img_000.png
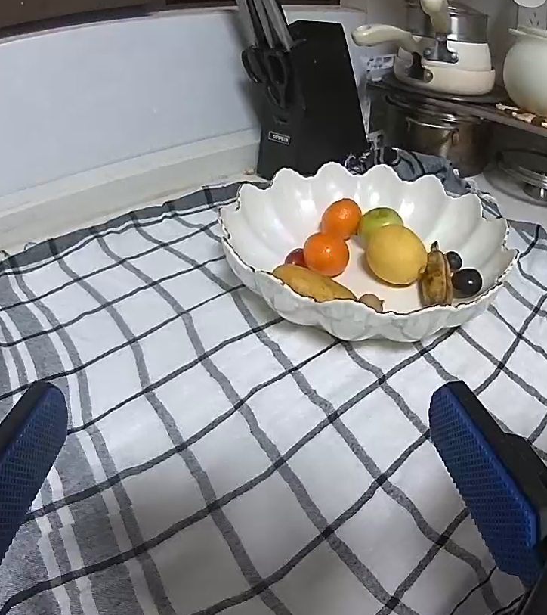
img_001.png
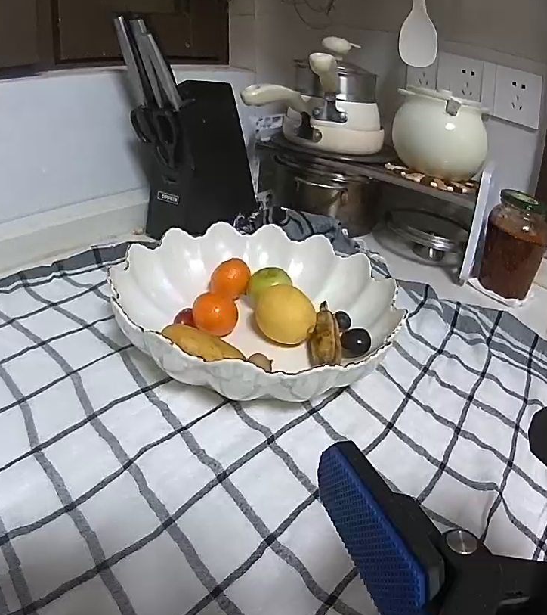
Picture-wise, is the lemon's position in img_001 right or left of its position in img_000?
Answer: left
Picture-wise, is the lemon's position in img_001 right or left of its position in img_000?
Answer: left
